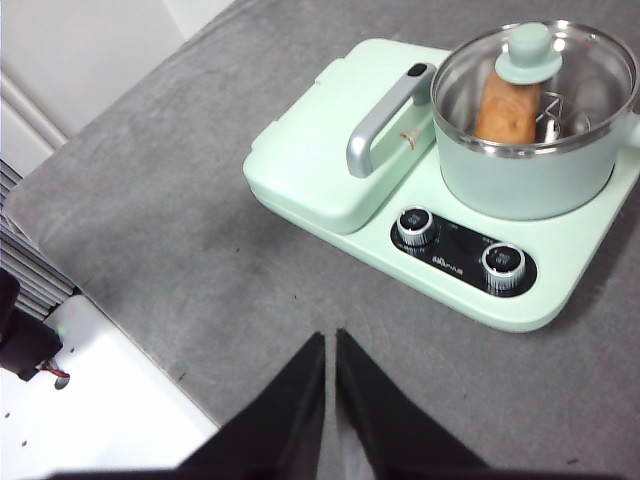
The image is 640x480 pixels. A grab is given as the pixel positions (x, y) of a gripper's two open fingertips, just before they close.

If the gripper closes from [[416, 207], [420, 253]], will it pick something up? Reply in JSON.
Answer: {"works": true}

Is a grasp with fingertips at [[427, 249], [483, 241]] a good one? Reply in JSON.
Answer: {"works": false, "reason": "slips"}

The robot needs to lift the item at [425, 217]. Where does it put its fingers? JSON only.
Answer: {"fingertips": [[393, 205], [443, 257]]}

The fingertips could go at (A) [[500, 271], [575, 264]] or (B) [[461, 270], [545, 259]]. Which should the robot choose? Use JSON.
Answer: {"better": "B", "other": "finger_hits_object"}

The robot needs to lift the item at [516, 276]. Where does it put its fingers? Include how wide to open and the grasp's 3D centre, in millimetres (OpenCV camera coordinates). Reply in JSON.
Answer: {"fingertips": [[469, 267], [540, 271]], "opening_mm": 55, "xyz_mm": [146, 26, 375]}

